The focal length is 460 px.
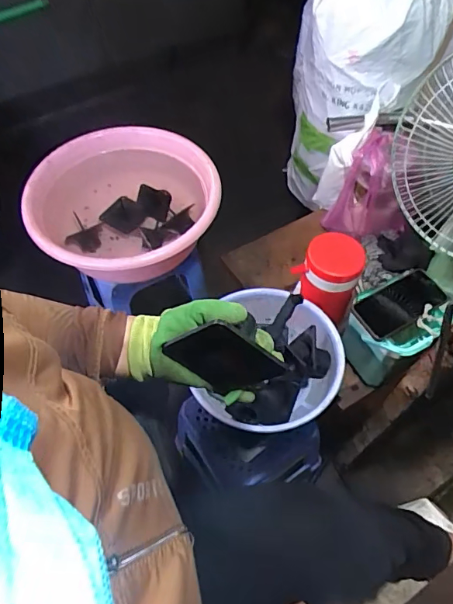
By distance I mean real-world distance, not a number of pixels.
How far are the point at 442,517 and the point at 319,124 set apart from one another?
1.047m

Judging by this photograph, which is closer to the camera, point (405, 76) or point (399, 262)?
point (399, 262)

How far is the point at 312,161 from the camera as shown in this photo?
140.9 centimetres

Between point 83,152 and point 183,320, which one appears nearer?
point 183,320

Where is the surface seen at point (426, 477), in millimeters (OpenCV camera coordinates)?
(526, 463, 1206)

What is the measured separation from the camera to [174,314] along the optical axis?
0.448 meters

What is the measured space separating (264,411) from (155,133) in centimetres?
76.3

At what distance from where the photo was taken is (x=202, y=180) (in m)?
1.098

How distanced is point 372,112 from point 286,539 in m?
0.857

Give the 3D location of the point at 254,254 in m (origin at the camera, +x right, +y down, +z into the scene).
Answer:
(0.065, -0.113, 1.086)

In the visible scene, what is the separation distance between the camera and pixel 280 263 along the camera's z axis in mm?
1074

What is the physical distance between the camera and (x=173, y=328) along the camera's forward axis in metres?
0.445

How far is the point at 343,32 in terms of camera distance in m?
1.048

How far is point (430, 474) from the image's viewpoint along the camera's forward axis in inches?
47.60

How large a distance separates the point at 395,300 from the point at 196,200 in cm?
50.2

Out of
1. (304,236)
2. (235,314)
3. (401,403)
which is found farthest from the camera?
(304,236)

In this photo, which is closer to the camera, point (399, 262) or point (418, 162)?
point (418, 162)

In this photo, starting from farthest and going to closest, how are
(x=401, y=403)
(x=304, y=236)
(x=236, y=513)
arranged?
(x=304, y=236)
(x=401, y=403)
(x=236, y=513)

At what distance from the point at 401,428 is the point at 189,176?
0.952 meters

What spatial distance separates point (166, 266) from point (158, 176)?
28.3cm

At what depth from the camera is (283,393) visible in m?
0.753

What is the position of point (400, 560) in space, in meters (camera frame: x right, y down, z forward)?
(0.253, 0.376, 0.665)

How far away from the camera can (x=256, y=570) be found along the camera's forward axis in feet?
2.171
